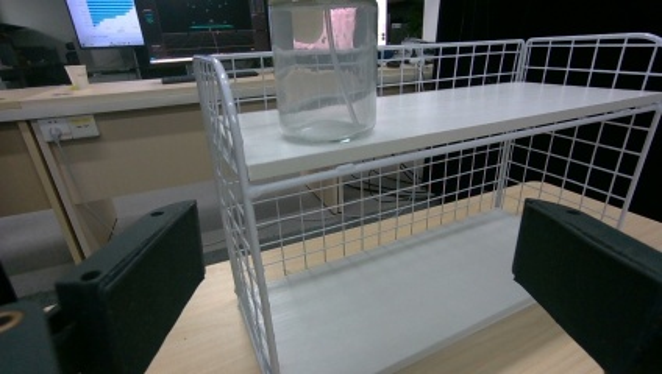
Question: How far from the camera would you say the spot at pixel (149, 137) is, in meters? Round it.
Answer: 1.33 m

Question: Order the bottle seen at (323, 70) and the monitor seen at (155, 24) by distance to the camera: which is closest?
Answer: the bottle

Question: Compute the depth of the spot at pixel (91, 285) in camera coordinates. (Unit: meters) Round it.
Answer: 0.05 m

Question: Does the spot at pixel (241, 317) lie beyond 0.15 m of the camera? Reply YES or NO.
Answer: YES

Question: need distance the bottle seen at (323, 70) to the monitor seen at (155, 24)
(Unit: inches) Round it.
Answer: 65 in

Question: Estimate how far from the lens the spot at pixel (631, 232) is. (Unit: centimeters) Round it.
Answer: 46 cm

